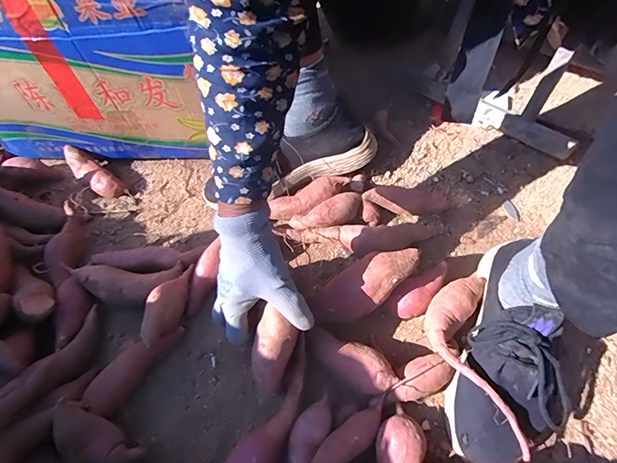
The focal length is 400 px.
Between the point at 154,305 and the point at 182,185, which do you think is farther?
the point at 182,185

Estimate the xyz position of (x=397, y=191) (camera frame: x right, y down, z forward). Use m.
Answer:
(0.118, -0.053, 0.530)

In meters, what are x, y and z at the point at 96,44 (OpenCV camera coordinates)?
(-0.251, -0.220, 0.472)

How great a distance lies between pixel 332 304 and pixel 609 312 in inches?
9.44

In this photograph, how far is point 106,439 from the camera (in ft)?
1.210

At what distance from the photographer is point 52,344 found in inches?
17.43

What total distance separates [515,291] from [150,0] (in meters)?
0.470

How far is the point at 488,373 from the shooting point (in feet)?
1.200

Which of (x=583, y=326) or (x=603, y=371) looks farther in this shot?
(x=603, y=371)

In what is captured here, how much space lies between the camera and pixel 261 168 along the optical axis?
328mm

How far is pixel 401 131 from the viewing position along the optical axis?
24.56 inches

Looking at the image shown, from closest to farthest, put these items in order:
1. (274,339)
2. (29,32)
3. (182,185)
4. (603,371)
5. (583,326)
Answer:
(583,326), (274,339), (603,371), (29,32), (182,185)

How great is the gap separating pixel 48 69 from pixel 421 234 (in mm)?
523

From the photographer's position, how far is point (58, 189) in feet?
2.109

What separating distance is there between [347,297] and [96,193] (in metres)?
0.433

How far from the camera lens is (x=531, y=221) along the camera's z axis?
513 millimetres

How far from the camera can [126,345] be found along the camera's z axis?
1.516 ft

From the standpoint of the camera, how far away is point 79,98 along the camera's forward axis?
0.550 m

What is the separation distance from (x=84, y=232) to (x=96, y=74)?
215 mm

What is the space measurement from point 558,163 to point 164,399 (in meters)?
0.588

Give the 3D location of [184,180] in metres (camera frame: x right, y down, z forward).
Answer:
(-0.192, -0.080, 0.619)

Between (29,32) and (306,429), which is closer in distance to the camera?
(306,429)

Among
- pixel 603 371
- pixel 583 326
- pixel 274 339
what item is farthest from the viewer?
pixel 603 371
